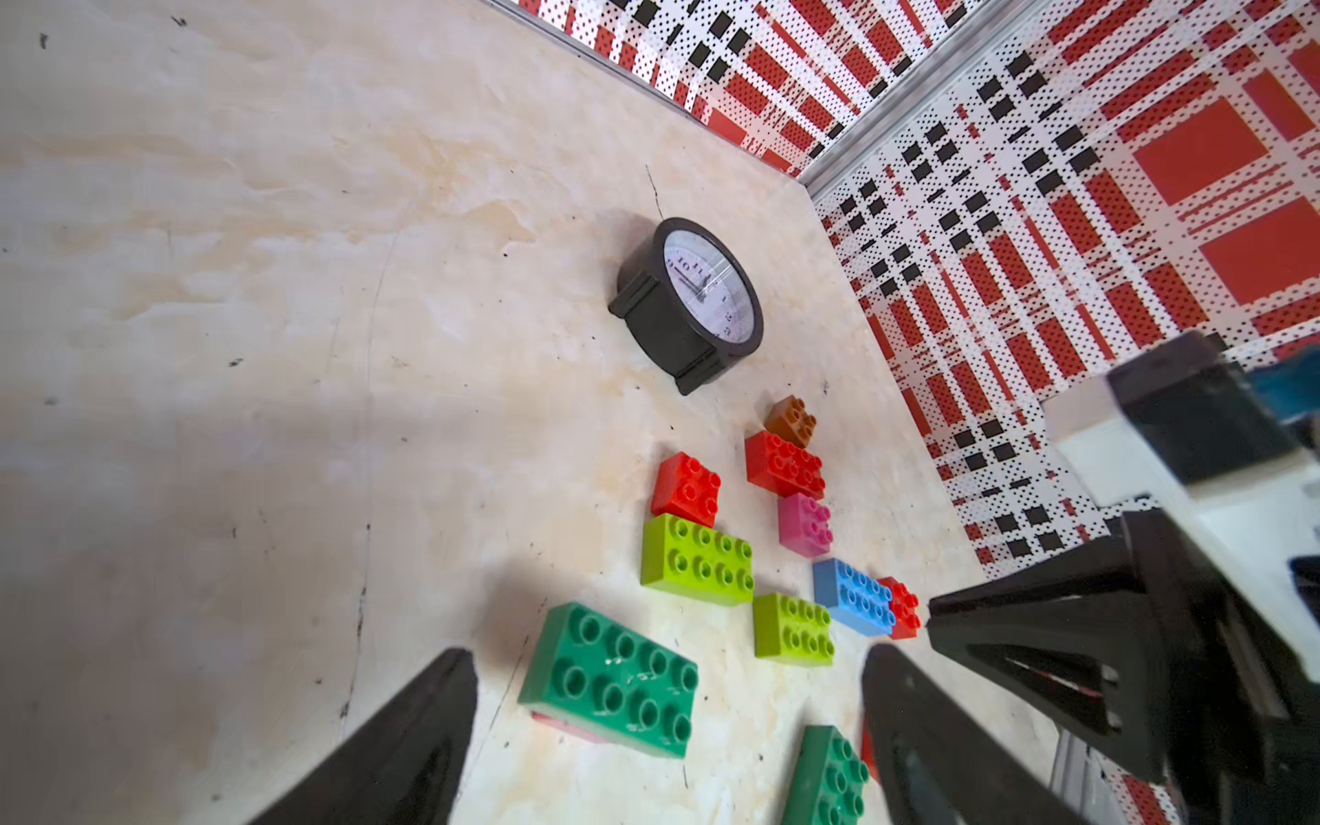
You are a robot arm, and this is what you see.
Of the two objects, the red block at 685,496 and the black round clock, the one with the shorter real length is the red block.
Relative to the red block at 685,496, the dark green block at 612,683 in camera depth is closer.
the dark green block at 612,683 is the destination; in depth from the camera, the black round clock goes closer
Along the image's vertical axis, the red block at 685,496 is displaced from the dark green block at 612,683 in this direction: up.
